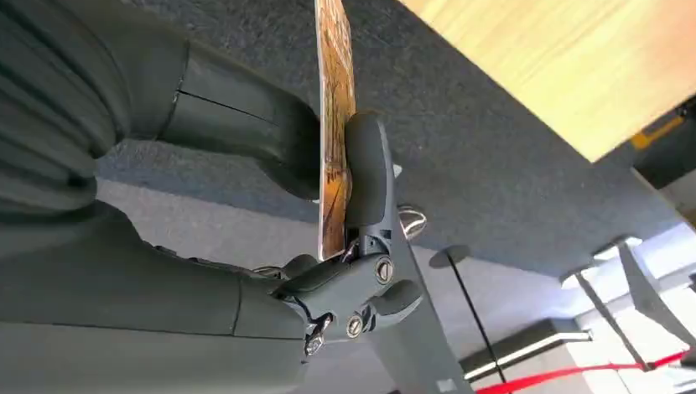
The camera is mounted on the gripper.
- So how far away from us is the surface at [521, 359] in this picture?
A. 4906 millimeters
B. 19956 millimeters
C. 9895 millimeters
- A
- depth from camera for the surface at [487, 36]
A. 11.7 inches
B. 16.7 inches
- A
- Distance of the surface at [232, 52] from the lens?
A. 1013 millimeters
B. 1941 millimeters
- A
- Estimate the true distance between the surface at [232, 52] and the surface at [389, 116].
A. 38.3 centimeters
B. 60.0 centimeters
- B
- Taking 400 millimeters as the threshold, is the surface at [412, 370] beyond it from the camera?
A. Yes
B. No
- A
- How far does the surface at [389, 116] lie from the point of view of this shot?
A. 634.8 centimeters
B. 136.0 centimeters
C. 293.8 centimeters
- B
